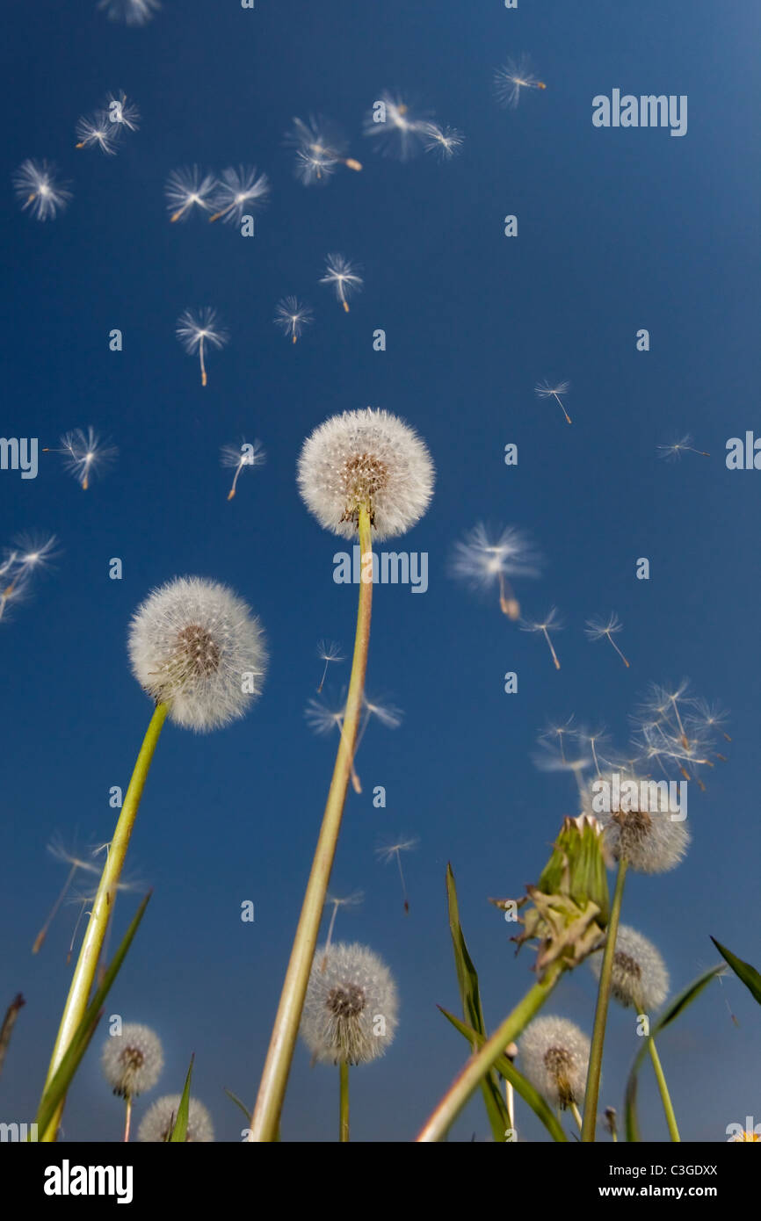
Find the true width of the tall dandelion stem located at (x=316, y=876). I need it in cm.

roughly 0.4 cm

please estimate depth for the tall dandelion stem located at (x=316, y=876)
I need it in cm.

It's roughly 28.0 cm from the lens.

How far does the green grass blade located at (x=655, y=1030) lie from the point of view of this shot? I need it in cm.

Around 35.9 cm.

